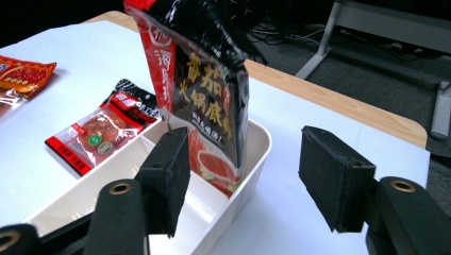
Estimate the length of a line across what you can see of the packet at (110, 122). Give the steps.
True span: about 15.0 cm
Endpoints: (64, 160), (148, 92)
Span in the image = sqrt((148 - 64)^2 + (160 - 92)^2) = 108 px
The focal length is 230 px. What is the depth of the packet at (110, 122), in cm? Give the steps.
Depth = focal length * true span / span in the image = 230 * 15.0 / 108 = 31.9 cm
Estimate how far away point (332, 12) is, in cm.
143.3
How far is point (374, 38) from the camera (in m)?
1.783
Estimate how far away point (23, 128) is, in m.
0.343
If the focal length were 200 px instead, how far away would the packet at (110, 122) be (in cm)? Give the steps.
Depth = focal length * true span / span in the image = 200 * 15.0 / 108 = 27.8 cm
